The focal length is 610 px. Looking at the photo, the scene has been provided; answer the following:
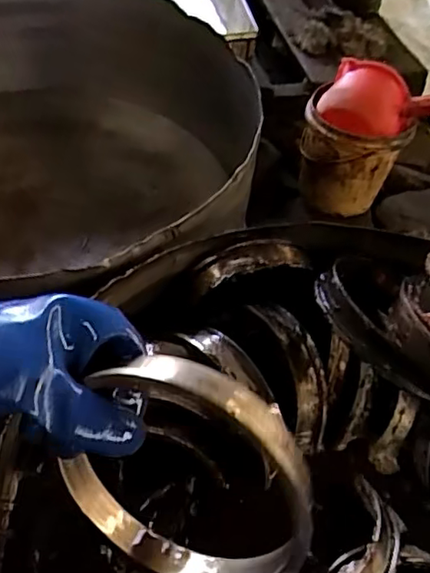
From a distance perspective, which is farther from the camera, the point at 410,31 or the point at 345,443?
the point at 410,31

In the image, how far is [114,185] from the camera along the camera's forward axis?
977mm

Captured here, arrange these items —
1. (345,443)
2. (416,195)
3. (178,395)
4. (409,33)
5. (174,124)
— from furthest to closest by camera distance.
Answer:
(409,33) > (416,195) > (174,124) > (345,443) > (178,395)

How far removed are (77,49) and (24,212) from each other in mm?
278

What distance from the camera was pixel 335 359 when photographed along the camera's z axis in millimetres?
555

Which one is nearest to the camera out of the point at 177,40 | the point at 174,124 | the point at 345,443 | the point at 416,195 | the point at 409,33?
the point at 345,443

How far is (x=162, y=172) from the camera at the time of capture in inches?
38.71

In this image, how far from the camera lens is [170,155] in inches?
39.13

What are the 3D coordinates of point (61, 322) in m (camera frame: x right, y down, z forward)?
(-0.096, 0.023, 0.374)

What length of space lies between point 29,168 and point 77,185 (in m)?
0.086

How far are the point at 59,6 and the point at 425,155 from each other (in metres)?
0.735

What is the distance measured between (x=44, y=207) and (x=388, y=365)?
2.087 feet

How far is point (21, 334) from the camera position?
0.356 m

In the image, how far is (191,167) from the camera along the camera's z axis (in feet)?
3.212

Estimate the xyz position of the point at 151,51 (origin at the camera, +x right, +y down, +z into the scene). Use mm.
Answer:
(-99, -357, 946)

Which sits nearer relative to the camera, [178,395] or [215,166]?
[178,395]

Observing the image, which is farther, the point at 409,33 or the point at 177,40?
the point at 409,33

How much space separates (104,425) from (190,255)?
267 mm

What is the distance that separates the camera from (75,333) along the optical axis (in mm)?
377

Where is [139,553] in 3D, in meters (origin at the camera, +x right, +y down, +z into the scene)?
(-0.055, 0.194, 0.427)

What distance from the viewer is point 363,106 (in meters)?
0.972

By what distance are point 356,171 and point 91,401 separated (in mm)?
775

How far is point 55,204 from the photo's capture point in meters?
0.955
